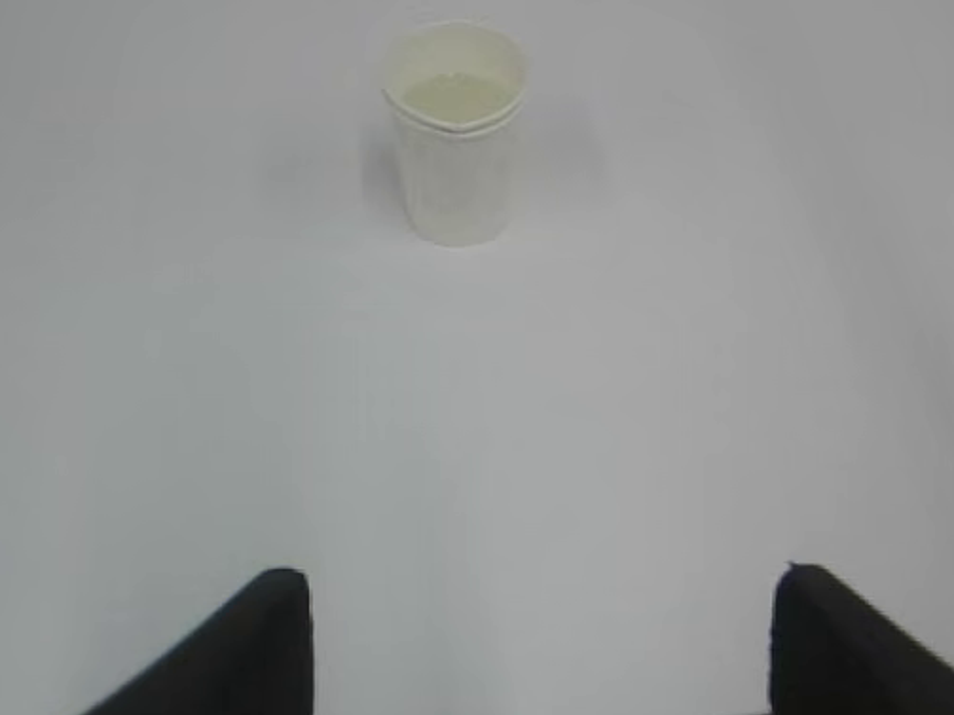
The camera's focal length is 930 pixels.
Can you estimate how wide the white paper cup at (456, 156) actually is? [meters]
Around 0.051 m across.
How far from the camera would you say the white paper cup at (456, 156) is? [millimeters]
About 412 mm.
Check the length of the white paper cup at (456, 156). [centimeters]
About 10.2 cm.
